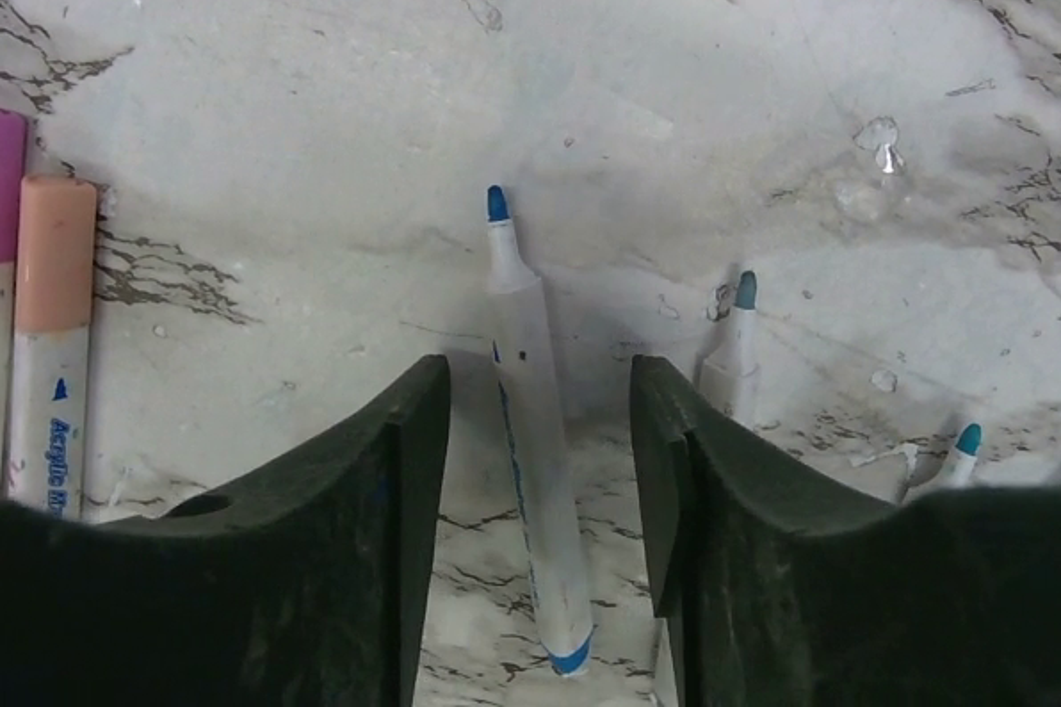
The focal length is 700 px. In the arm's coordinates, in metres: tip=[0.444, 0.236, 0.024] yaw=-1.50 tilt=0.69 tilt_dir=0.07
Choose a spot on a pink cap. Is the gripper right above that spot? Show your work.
Pink cap: at (57, 207)
Going straight down, the gripper lands at: (540, 368)
Offset right in the picture ≈ -0.094 m
Offset up in the picture ≈ 0.036 m
Picture right, in the arm's axes = (cos(yaw), sin(yaw)) = (cos(-1.50), sin(-1.50)) = (0.071, -0.997)
Picture up, in the arm's axes = (-sin(yaw), cos(yaw)) = (0.997, 0.071)
Move = offset right × picture right + offset up × picture up = -0.094 × (0.071, -0.997) + 0.036 × (0.997, 0.071) = (0.029, 0.096) m
Target = tip + move = (0.444, 0.236) + (0.029, 0.096) = (0.473, 0.332) m
Distance to move = √(0.029² + 0.096²) = 0.100 m
Lined up (within 0.02 m)? 0.100 ≥ 0.02, so no
